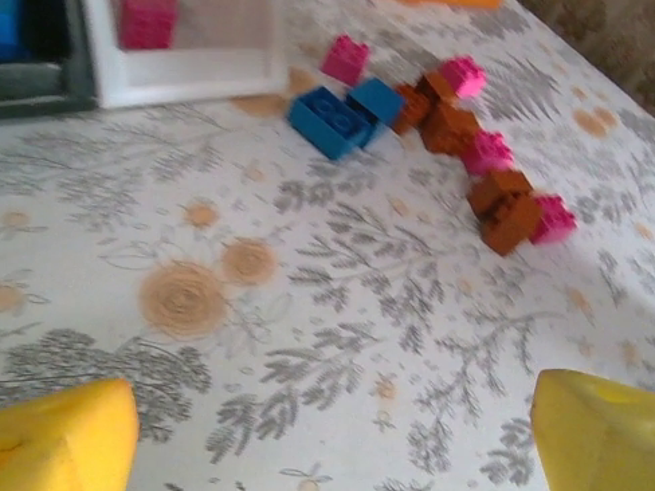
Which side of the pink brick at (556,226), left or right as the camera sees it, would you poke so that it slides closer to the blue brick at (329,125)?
right

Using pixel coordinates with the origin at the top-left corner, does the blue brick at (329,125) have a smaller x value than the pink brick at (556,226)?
yes

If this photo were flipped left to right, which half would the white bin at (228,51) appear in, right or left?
right

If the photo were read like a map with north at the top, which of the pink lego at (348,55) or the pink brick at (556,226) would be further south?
the pink brick

